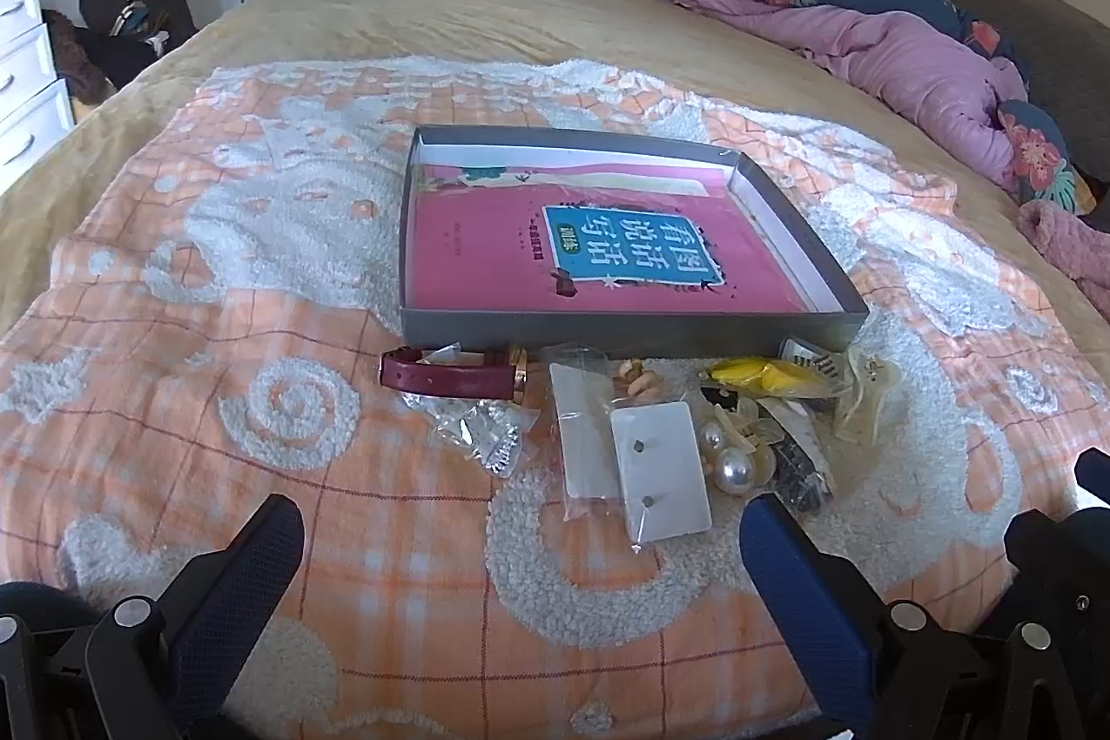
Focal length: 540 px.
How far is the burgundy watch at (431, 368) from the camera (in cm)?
25.0
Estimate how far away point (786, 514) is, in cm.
9.6
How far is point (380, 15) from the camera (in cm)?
85.9
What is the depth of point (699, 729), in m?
0.186
